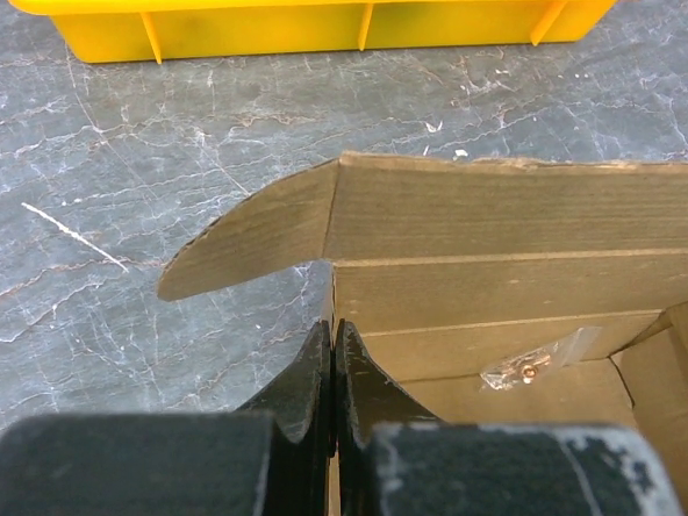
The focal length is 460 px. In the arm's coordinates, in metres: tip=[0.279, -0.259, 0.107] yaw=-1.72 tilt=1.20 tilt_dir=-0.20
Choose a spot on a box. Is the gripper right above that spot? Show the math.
Box: pixel (104, 29)
Spot straight below the gripper: (310, 373)
Gap right in the picture ≈ -0.120 m
Gap up in the picture ≈ 0.176 m
Picture right, in the arm's axes = (cos(yaw), sin(yaw)) = (cos(-1.72), sin(-1.72)) = (-0.149, -0.989)
Picture up, in the arm's axes = (-sin(yaw), cos(yaw)) = (0.989, -0.149)
Move = gap right × picture right + gap up × picture up = -0.120 × (-0.149, -0.989) + 0.176 × (0.989, -0.149) = (0.192, 0.092) m
New position = tip + move = (0.279, -0.259) + (0.192, 0.092) = (0.471, -0.167) m
Length of the move = √(0.192² + 0.092²) = 0.213 m
Lined up (within 0.02 m)? 0.213 ≥ 0.02, so no
